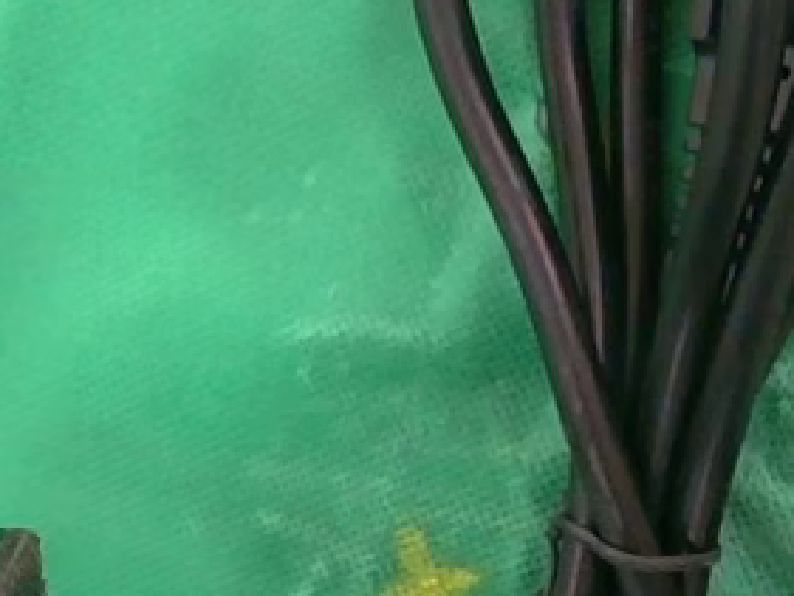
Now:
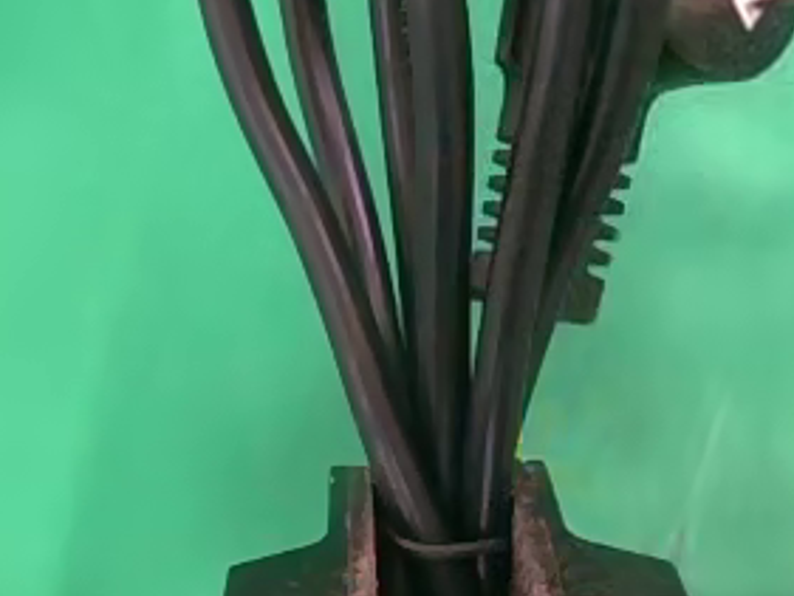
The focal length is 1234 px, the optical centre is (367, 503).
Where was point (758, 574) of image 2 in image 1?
hidden
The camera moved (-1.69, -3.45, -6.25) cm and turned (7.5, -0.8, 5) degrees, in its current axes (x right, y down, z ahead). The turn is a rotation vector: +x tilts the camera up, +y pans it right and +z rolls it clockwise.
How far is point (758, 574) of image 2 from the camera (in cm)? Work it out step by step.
In image 1: hidden, so can't triangulate
Depth ≈ 23.0 cm
